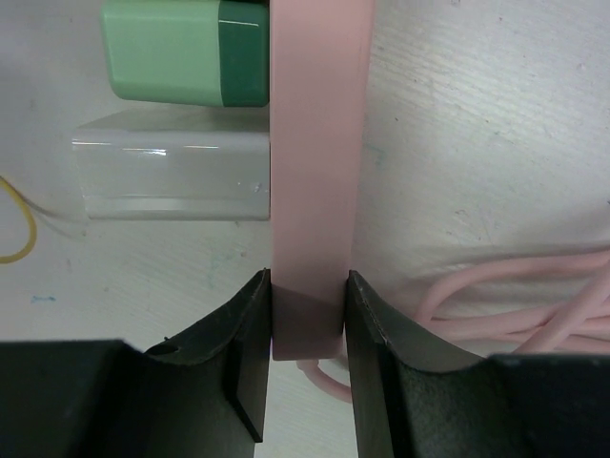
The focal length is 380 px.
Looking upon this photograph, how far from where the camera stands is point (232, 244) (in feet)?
0.589

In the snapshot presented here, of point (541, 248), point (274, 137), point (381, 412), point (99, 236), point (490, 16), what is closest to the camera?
point (381, 412)

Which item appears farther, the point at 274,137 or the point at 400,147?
the point at 400,147

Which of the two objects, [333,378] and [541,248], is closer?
[541,248]

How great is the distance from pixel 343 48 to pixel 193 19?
40 mm

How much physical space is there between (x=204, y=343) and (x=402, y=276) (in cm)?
11.3

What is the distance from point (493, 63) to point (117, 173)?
0.446 feet

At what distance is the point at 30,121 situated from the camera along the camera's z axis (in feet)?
0.576

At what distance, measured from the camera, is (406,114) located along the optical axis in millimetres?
149

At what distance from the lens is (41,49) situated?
164 millimetres

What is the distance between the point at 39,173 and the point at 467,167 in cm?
20.1

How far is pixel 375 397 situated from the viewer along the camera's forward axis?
8.0cm

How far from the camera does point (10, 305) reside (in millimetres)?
214

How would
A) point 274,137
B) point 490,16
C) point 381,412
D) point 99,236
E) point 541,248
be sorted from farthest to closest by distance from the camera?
point 99,236, point 541,248, point 490,16, point 274,137, point 381,412

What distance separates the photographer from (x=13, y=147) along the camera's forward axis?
18.1 cm

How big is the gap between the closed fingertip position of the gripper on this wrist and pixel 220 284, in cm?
5.9

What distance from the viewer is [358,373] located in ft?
0.363

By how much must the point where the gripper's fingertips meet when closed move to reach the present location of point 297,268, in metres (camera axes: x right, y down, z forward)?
(-0.004, -0.007, -0.025)

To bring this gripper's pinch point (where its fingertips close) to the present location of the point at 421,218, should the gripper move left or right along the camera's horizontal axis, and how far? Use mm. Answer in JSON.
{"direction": "right", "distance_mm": 48}

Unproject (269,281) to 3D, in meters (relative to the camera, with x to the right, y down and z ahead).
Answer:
(-0.015, 0.016, 0.133)

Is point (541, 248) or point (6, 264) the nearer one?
point (541, 248)

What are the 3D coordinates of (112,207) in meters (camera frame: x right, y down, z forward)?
(-0.060, -0.008, 0.112)

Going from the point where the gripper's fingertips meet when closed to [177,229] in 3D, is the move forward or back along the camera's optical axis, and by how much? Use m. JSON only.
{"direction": "forward", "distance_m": 0.032}

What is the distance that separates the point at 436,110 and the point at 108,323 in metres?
0.199

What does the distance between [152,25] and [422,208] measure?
11.7cm

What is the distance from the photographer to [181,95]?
10.7 centimetres

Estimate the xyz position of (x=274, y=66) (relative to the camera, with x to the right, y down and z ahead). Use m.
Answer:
(-0.010, -0.046, 0.101)
